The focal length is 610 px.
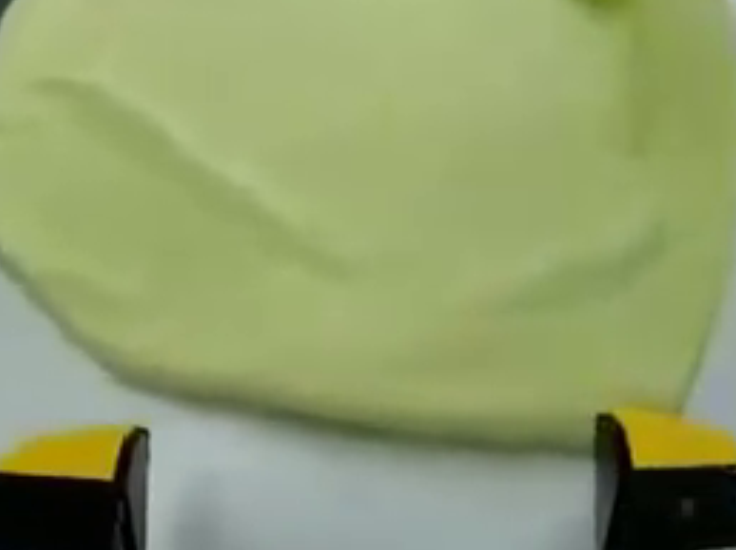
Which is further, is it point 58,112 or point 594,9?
point 594,9

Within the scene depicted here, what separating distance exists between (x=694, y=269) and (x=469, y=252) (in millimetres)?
83

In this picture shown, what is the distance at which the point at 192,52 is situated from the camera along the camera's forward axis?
24.6 centimetres

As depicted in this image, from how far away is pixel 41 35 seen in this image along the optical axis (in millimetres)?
250

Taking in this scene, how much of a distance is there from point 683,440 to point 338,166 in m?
0.15

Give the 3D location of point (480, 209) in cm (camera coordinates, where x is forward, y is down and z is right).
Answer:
(20.3, -2.2, 3.8)

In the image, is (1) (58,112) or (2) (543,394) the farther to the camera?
(1) (58,112)

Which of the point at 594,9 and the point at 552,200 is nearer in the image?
the point at 552,200

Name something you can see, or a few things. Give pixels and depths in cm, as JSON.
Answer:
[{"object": "yellow garment", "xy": [352, 152], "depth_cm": 21.6}]

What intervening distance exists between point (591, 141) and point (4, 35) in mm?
283

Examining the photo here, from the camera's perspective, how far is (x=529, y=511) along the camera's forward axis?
0.15 metres

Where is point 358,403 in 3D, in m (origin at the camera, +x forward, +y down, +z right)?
(0.162, 0.035, -0.003)

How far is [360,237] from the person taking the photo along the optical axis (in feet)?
0.64

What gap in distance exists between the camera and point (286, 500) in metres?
0.15

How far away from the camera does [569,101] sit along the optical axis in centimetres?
24.1

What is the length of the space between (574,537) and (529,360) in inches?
2.12

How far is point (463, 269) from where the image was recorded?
7.45 inches

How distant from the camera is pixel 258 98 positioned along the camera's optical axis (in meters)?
0.23
